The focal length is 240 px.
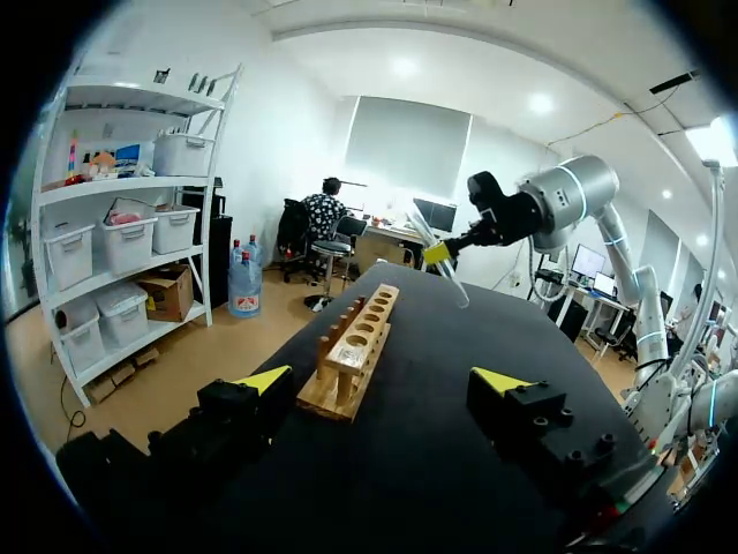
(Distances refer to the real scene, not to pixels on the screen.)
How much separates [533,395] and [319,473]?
19.8 centimetres

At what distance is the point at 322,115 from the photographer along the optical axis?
2506mm

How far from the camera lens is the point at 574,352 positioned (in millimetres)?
499

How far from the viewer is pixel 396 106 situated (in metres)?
2.522

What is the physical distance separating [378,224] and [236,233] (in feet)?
4.804

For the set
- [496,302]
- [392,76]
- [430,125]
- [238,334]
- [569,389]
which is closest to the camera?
[569,389]

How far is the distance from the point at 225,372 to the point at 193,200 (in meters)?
1.193

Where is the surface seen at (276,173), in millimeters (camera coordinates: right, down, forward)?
(-1110, -1153, 2237)

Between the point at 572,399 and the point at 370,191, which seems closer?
the point at 572,399

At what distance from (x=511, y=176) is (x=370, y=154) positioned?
1.793 metres

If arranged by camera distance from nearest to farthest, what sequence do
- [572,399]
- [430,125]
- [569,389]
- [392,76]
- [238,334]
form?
1. [572,399]
2. [569,389]
3. [238,334]
4. [392,76]
5. [430,125]

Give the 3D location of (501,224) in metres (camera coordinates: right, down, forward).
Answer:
(0.170, -0.081, 0.306)

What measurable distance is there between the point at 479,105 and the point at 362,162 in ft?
5.362

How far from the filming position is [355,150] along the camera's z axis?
2.845 metres

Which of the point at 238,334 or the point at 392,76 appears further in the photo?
the point at 392,76

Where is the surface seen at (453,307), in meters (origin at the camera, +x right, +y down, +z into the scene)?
(0.207, 0.072, 0.662)

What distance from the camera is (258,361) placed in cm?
126.8

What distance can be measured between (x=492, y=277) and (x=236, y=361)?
2953 millimetres

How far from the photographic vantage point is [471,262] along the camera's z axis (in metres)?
2.970

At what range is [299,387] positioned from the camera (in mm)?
270

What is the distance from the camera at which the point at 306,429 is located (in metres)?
0.211

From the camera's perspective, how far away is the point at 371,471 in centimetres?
17.9

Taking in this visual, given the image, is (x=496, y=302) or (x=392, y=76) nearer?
(x=496, y=302)
